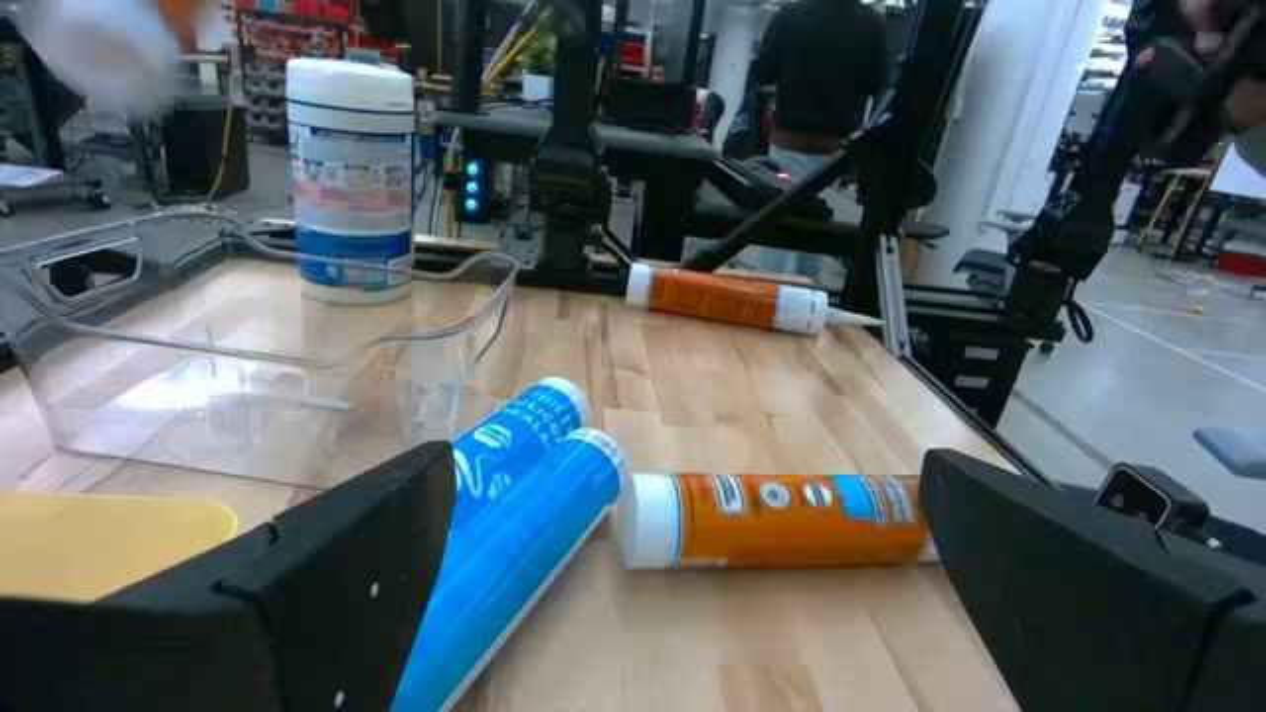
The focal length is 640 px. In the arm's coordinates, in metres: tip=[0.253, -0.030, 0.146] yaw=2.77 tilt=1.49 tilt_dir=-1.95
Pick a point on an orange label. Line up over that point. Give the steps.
Orange label: at (762, 521)
Where the gripper would land: below the picture
Error right in the picture ≈ 0.069 m
Error up in the picture ≈ 0.167 m
Picture right, in the arm's axes = (cos(yaw), sin(yaw)) = (cos(2.77), sin(2.77)) = (-0.932, 0.363)
Picture up, in the arm's axes = (-sin(yaw), cos(yaw)) = (-0.363, -0.932)
Move = error right × picture right + error up × picture up = 0.069 × (-0.932, 0.363) + 0.167 × (-0.363, -0.932) = (-0.125, -0.131) m
Target = tip + move = (0.253, -0.030) + (-0.125, -0.131) = (0.128, -0.161) m
Distance to move = √((-0.125)² + (-0.131)²) = 0.181 m
Lined up before the move (within 0.02 m)? 0.181 ≥ 0.02, so no
